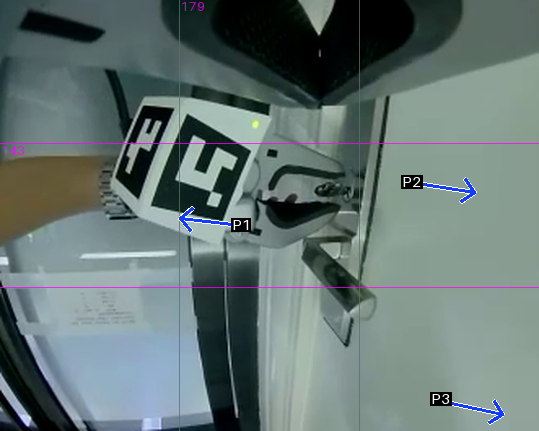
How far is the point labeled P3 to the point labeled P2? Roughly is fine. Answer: 16 centimetres
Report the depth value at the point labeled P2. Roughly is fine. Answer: 13 centimetres
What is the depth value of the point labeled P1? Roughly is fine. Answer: 14 centimetres
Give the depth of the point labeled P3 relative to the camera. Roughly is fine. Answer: 9 centimetres
